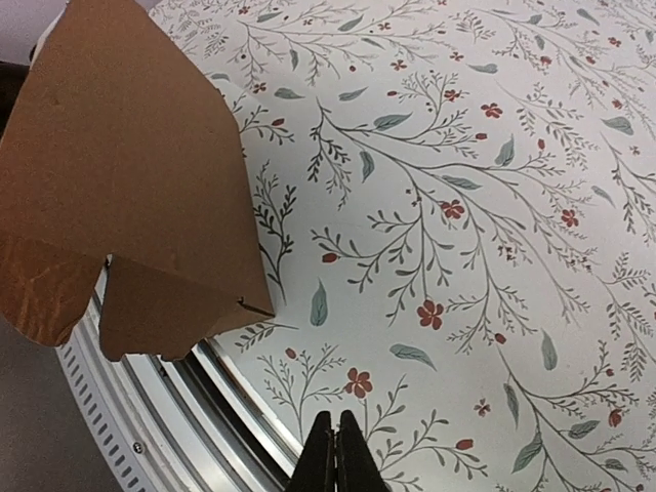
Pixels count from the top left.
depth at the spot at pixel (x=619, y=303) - 18.0 cm.
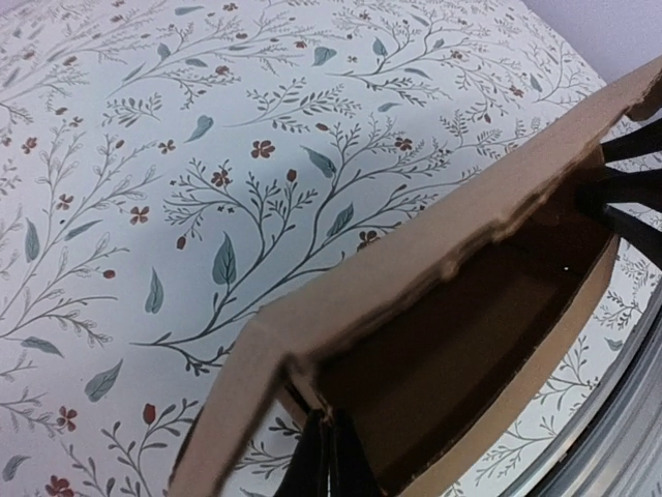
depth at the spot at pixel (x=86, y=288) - 17.7 cm.
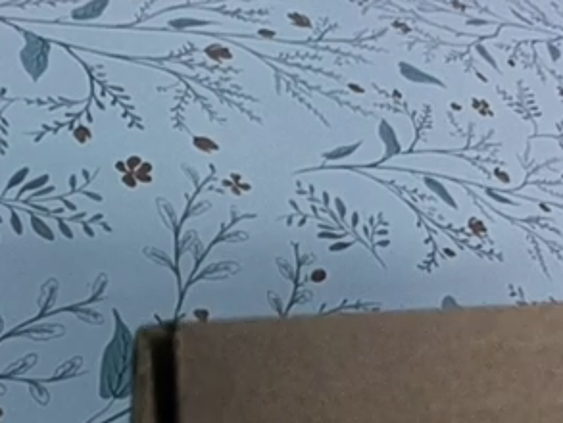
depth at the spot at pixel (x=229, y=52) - 35.7 cm.
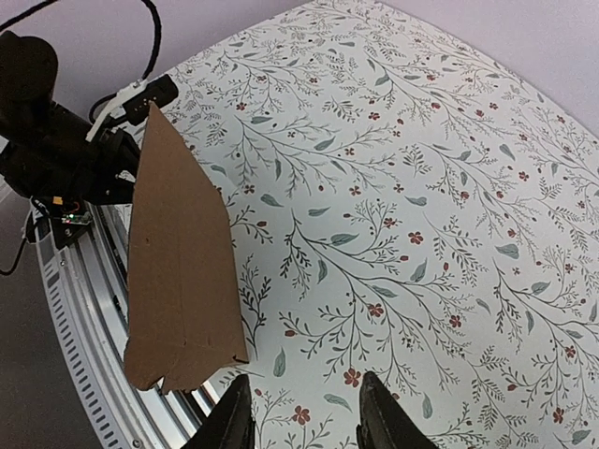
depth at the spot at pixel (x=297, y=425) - 27.0 cm.
